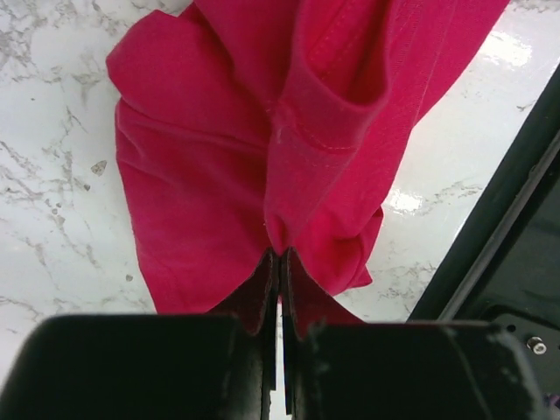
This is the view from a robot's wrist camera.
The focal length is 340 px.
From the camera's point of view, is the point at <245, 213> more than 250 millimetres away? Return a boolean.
false
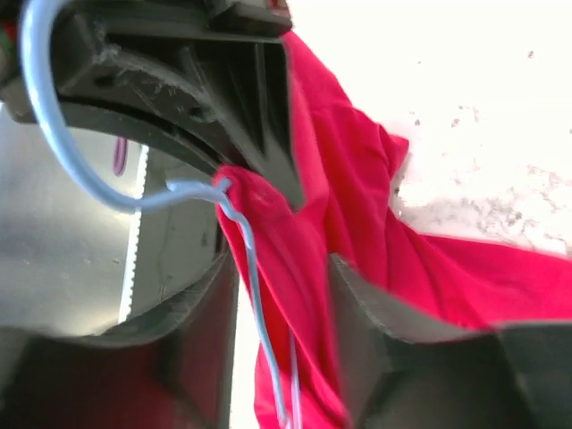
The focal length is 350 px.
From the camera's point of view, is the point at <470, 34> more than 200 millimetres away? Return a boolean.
true
